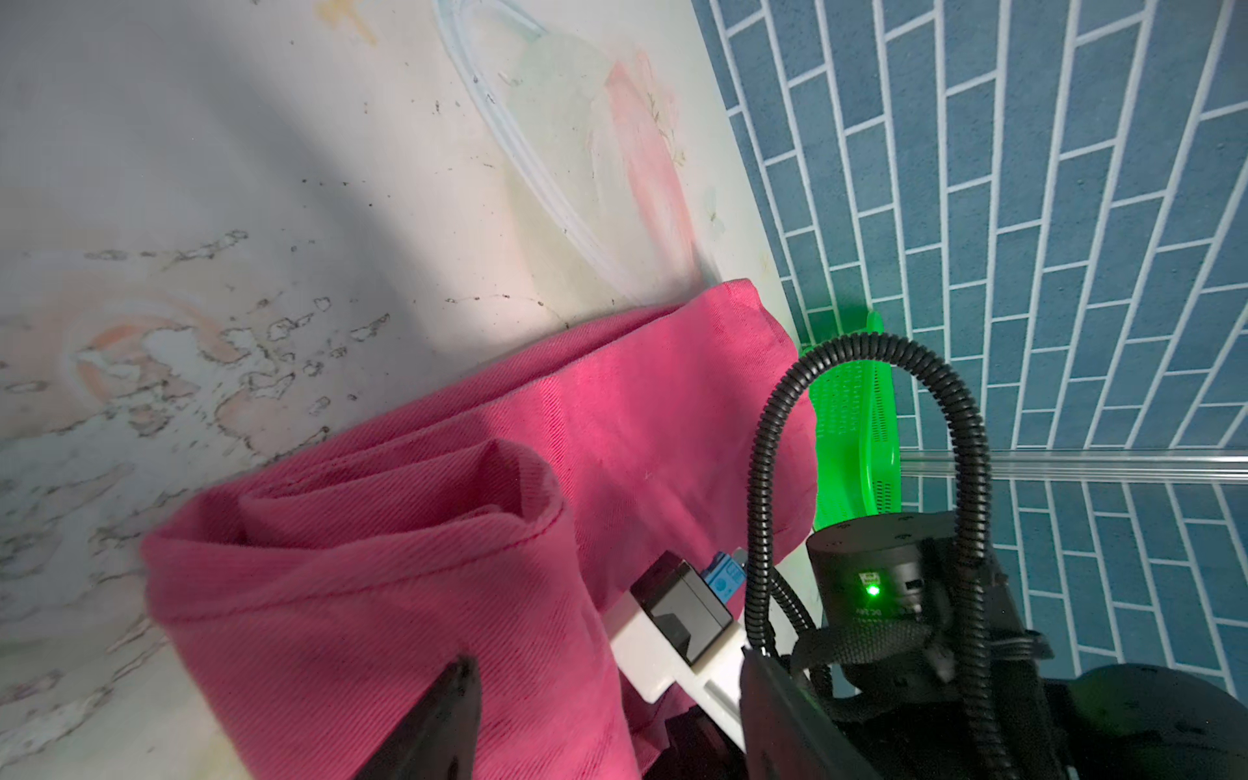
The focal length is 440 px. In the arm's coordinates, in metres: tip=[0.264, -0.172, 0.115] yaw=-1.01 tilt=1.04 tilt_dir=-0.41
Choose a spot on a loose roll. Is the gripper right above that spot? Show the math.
Loose roll: pixel (405, 499)
Going straight down, the gripper lands at: (371, 578)
Gap right in the image ~ -0.001 m
Gap up in the image ~ 0.028 m
Image right, in the arm's axes = (cos(yaw), sin(yaw)) = (cos(-1.01), sin(-1.01)) = (0.532, -0.847)
Image up, in the arm's axes = (-sin(yaw), cos(yaw)) = (0.847, 0.532)
Move = gap right * image right + gap up * image up = -0.001 * (0.532, -0.847) + 0.028 * (0.847, 0.532) = (0.023, 0.016) m
Target = tip + move = (0.264, -0.172) + (0.023, 0.016) = (0.287, -0.156) m
Distance to move = sqrt(0.023**2 + 0.016**2) = 0.028 m
Lined up (within 0.02 m)? 0.028 >= 0.02, so no
